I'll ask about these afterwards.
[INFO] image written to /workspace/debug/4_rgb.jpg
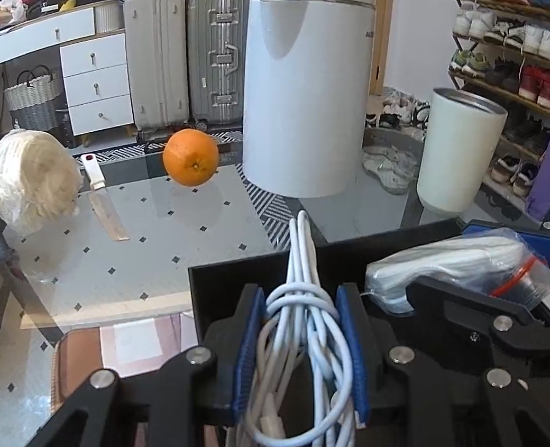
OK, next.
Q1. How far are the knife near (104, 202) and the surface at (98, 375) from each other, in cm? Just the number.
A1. 31.4

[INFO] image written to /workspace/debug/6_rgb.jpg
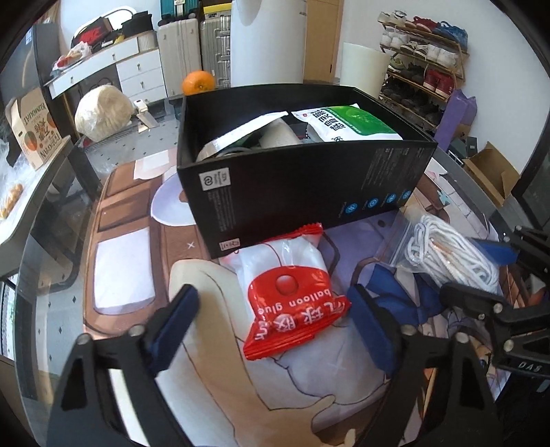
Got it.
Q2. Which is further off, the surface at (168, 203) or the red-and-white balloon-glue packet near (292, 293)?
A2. surface at (168, 203)

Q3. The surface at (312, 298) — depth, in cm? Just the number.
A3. 10.0

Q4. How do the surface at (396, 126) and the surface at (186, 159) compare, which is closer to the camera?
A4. surface at (186, 159)

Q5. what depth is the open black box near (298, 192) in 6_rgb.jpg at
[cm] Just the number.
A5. 11.3

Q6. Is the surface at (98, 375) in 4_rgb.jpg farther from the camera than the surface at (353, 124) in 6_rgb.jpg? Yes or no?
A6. No.

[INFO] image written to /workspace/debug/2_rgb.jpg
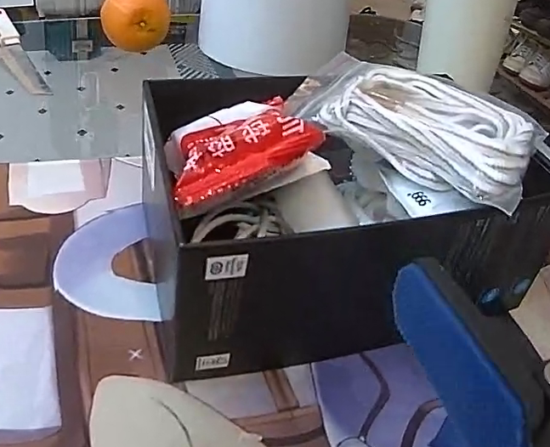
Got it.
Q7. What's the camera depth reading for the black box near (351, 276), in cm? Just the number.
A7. 18.5

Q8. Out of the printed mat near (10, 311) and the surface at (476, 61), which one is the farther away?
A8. surface at (476, 61)

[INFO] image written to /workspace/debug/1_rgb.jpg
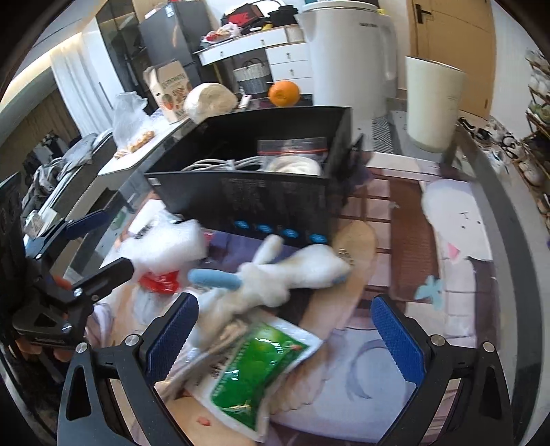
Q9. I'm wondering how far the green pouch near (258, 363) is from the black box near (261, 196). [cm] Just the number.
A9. 10.7

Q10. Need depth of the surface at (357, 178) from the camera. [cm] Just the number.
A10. 21.1

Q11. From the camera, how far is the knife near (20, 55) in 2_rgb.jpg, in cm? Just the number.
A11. 41.1

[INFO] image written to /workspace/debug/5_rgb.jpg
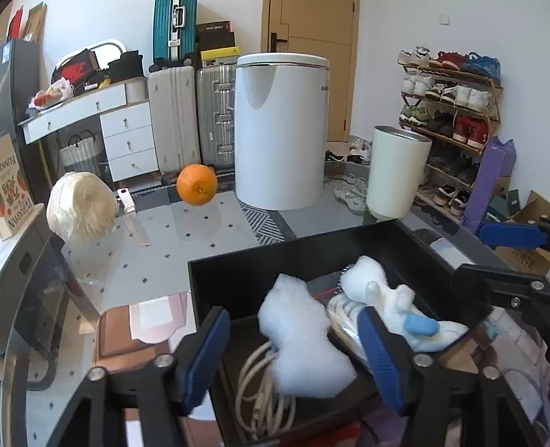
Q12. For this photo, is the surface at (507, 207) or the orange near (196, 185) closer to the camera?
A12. orange near (196, 185)

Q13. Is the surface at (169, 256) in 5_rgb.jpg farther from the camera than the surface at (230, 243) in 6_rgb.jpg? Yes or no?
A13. Yes.

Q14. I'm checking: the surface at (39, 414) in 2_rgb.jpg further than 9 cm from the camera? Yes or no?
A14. Yes.

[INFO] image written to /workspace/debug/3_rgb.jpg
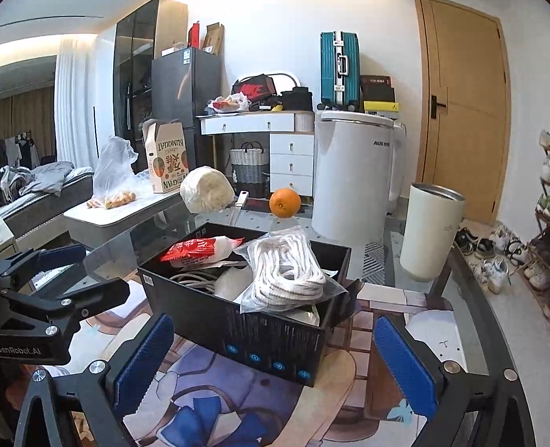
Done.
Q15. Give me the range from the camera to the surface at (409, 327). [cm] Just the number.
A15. 22.1

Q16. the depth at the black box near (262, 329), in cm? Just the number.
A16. 15.9

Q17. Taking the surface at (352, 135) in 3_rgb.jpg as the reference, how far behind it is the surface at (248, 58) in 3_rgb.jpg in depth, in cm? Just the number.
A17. 163.9

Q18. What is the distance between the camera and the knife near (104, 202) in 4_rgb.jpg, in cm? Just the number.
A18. 33.7

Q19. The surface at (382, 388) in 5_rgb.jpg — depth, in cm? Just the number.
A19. 6.8

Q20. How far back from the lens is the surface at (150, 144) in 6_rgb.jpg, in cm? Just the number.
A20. 23.4

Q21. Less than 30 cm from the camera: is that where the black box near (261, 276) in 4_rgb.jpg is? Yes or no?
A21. Yes.

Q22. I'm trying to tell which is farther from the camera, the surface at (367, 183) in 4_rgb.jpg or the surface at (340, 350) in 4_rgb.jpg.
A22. surface at (367, 183) in 4_rgb.jpg

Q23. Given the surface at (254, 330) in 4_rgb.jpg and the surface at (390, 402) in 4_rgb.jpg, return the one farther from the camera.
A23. surface at (254, 330) in 4_rgb.jpg

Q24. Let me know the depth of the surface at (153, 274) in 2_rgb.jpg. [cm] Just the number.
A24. 24.0

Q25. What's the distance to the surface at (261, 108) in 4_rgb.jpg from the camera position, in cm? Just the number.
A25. 31.9

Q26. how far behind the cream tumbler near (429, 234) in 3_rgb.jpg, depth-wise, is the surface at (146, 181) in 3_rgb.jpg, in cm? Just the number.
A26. 87.5

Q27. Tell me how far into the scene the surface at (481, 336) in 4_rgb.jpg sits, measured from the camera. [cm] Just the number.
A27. 9.2

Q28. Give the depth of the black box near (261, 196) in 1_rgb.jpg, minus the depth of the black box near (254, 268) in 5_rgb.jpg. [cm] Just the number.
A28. -4.1

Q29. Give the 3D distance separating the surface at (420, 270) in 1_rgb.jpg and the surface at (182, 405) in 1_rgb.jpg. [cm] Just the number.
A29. 21.1

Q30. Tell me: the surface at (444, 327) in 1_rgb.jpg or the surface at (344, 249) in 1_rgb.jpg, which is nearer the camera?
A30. surface at (444, 327) in 1_rgb.jpg

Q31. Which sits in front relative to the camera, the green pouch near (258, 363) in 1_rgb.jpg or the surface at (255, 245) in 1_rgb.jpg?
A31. green pouch near (258, 363) in 1_rgb.jpg

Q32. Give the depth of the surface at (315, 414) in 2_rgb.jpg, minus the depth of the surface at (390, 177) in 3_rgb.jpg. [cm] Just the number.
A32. -19.4

